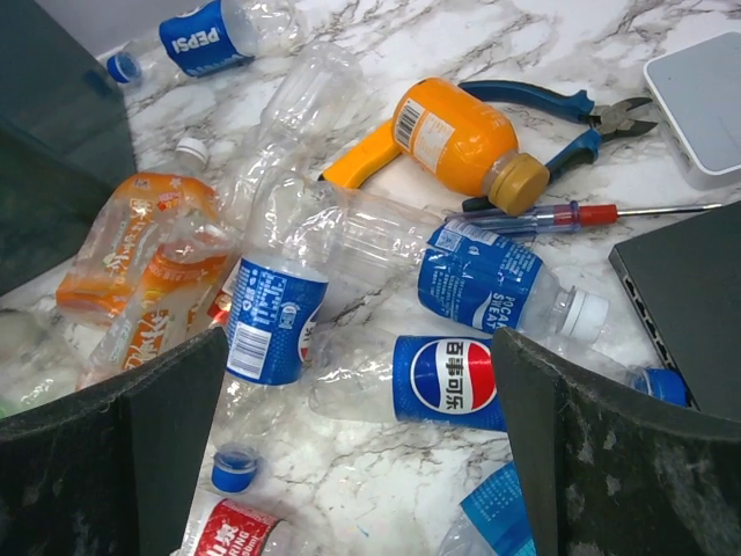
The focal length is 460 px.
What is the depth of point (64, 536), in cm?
7.5
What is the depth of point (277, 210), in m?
0.294
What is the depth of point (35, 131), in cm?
35.7
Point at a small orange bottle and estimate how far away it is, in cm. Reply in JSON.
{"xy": [459, 138], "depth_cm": 30.9}
